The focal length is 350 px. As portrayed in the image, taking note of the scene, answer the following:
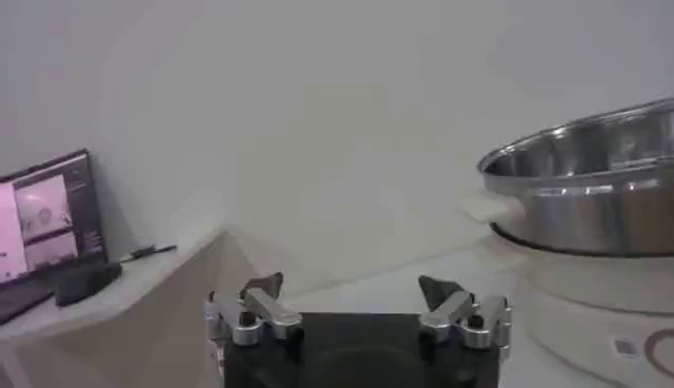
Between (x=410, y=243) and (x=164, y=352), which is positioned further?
(x=164, y=352)

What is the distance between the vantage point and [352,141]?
0.708 m

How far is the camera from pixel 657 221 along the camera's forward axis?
0.840 feet

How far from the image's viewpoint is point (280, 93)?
70.1 centimetres

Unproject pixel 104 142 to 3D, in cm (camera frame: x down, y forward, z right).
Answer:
(-12.0, 74.6, -50.4)

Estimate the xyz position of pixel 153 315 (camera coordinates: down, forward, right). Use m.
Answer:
(0.271, 0.799, -0.428)

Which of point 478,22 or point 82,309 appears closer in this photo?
point 82,309

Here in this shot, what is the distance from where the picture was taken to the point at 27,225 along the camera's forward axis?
749 millimetres

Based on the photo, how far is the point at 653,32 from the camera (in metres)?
0.620

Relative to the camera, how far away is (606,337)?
309mm

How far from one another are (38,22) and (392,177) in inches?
31.22

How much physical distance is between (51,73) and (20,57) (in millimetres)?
69

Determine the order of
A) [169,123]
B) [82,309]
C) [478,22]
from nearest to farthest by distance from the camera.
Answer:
[82,309], [478,22], [169,123]

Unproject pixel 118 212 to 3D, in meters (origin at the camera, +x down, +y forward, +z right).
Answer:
(0.031, 0.769, -0.489)

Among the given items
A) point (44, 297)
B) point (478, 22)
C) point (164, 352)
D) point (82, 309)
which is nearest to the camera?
point (82, 309)

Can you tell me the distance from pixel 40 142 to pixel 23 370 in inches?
22.02

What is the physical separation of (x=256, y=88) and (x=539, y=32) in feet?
1.802

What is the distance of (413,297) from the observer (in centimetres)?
61.1

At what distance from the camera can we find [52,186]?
750 millimetres

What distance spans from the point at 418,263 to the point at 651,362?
44.7 centimetres

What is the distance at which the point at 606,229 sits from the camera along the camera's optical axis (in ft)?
0.911

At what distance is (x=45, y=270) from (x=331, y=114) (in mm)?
681
